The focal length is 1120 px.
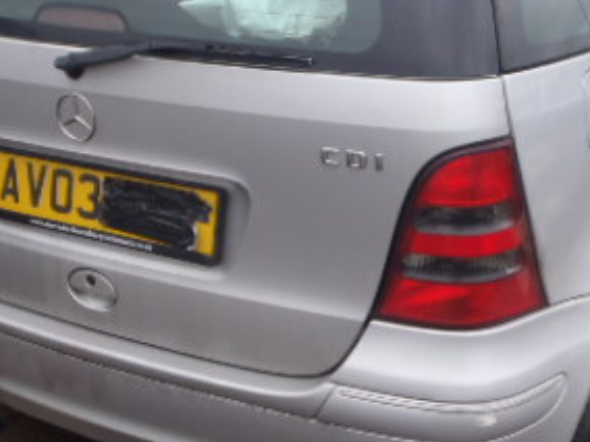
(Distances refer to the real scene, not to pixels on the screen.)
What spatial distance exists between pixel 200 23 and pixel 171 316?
1.86ft

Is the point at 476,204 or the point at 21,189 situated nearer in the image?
the point at 476,204

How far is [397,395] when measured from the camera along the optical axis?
203cm

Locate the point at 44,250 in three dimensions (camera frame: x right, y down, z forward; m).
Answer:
(-0.51, 0.06, 2.32)

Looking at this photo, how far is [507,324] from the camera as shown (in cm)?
206

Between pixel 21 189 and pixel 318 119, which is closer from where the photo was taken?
pixel 318 119

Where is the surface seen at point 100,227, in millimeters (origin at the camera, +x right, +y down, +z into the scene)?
(-382, 11, 2243)

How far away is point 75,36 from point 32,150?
0.85 ft

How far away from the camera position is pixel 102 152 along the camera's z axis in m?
2.18

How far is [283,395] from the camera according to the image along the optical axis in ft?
6.93

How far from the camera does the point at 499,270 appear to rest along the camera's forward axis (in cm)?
203

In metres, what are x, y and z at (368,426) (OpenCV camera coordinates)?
(0.13, 0.37, 2.05)

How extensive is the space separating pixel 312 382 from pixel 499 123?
0.60m

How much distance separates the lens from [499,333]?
2047 millimetres

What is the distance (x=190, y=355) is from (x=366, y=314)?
0.38 meters

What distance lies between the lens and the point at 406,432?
203 cm

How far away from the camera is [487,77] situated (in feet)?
6.34

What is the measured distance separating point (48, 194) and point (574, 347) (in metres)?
1.09

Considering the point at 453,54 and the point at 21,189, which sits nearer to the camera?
the point at 453,54

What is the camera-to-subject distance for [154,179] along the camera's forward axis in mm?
2148

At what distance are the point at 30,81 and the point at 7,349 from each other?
597 mm
